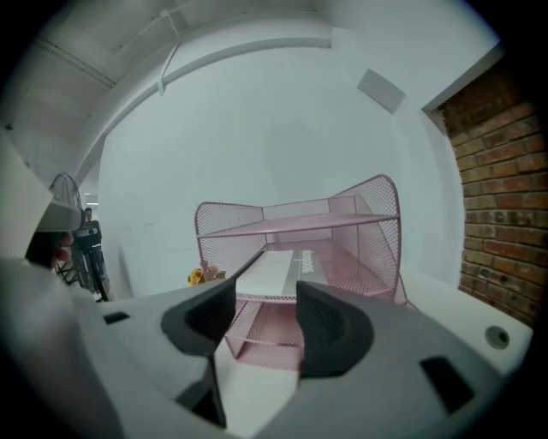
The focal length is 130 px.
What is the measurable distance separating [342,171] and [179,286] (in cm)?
97.2

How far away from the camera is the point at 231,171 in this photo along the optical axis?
501 millimetres

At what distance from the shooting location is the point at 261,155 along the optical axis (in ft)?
1.581

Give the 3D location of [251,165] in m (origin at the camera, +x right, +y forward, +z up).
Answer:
(-0.076, 0.489, 0.212)

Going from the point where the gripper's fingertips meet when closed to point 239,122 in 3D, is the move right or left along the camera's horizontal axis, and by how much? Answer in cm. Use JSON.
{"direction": "left", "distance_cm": 13.1}

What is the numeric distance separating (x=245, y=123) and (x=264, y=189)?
312 millimetres

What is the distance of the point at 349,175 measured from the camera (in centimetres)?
44.2

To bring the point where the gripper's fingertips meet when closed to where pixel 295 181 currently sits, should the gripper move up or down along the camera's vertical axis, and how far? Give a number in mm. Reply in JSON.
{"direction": "up", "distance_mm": 191}

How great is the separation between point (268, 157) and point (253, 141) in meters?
0.096

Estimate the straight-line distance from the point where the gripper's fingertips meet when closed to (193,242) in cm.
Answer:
55.9

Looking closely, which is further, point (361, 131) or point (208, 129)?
point (208, 129)

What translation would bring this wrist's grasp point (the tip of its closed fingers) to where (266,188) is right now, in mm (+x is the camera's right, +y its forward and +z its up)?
(-7, 377, 168)

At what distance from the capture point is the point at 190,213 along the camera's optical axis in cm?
53.5

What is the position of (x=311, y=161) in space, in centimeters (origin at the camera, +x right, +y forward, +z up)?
(15.6, 45.9, 21.7)

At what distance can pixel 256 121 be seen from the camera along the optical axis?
0.479 metres

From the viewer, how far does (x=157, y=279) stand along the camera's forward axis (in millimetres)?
601

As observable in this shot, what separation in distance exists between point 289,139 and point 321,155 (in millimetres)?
141

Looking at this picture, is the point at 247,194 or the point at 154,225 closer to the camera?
the point at 247,194

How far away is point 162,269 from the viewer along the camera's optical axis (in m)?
0.588

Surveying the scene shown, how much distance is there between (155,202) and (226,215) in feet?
2.129

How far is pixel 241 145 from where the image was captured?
0.492m

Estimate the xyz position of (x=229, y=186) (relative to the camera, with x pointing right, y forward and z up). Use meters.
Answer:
(-0.168, 0.505, 0.130)

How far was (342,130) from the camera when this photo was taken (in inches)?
17.21

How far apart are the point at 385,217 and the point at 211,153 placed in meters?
0.624

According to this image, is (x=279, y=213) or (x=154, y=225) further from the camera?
(x=154, y=225)
